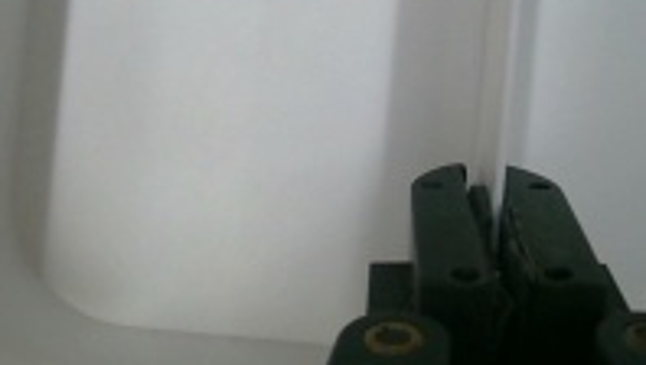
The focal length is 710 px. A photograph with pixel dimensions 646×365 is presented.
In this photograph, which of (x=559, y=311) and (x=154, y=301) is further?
(x=154, y=301)

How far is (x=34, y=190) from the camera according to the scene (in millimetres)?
155

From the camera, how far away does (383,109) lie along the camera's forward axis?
0.493ft

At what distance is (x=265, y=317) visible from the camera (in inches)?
6.03

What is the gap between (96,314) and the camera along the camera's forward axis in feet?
0.508

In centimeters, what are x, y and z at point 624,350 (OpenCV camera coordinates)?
(3.0, 1.7, 6.7)

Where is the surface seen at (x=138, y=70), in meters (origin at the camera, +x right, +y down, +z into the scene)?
(-0.038, -0.024, 0.153)

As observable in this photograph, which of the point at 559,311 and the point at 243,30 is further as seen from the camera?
the point at 243,30

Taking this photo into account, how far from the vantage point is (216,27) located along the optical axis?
6.08 inches

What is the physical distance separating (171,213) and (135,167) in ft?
0.040

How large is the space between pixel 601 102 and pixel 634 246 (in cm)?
3.3

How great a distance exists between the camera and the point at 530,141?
0.150 m

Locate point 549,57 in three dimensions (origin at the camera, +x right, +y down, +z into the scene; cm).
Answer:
(4.9, -2.7, 14.9)

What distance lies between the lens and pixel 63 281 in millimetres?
155

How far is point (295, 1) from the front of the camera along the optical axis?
155 mm

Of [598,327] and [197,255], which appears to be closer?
[598,327]

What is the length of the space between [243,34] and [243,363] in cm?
6.9

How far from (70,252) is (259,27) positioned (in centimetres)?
6.2

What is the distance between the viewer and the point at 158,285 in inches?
6.08

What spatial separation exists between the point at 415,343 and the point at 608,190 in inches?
3.76

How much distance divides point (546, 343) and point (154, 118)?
10.3 cm
